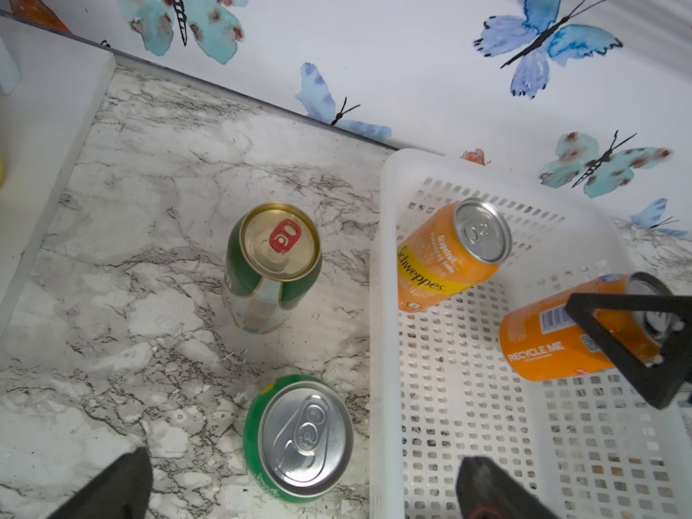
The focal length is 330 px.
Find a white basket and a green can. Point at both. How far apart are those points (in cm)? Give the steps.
White basket: pixel (601, 454), depth ≈ 29.6 cm
Green can: pixel (296, 436), depth ≈ 17.6 cm
Difference across the image ≈ 27.6 cm
Depth difference = 29.6 − 17.6 = 12.0 cm
Straight-line distance = √(difference across the image² + depth difference²) = √(27.6² + 12.0²) = 30.1 cm
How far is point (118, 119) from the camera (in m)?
0.341
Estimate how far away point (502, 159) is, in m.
0.452
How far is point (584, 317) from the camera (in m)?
0.240
